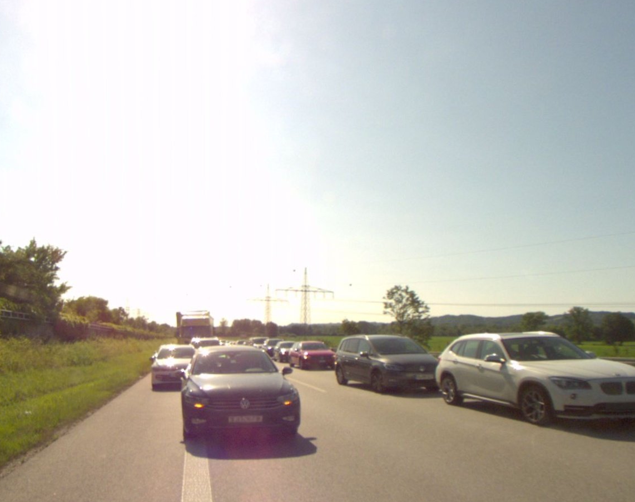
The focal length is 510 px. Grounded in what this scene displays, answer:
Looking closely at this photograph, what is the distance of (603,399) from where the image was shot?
8.51m

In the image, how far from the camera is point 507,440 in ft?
27.3

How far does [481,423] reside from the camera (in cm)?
997

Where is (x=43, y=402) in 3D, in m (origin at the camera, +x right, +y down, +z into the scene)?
(-7.18, 3.87, 11.70)

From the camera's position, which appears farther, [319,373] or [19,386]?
[319,373]

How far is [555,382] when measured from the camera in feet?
29.2

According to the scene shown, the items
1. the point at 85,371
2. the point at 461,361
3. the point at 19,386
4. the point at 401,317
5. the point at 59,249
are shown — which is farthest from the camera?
the point at 401,317

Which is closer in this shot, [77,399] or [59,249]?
[77,399]

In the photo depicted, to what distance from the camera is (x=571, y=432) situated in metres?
9.15

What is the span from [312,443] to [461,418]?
402 centimetres

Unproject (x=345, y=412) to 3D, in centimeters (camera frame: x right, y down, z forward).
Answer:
(57, 359, 1130)

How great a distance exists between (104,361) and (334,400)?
21450 millimetres

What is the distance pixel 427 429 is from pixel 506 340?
283 cm

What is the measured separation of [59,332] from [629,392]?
85.7 ft

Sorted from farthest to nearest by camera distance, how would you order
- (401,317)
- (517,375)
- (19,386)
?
(401,317) > (19,386) > (517,375)

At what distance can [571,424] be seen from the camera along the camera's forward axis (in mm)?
8467

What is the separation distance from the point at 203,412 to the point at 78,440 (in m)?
2.74

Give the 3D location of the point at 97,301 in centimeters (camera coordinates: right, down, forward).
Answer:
(-2281, 480, 4899)

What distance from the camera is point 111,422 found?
9.41 metres

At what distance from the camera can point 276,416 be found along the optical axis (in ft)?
23.0

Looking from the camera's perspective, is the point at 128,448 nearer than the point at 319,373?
Yes

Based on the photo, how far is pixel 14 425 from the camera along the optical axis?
8.31 meters

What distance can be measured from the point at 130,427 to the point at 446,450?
18.5 ft
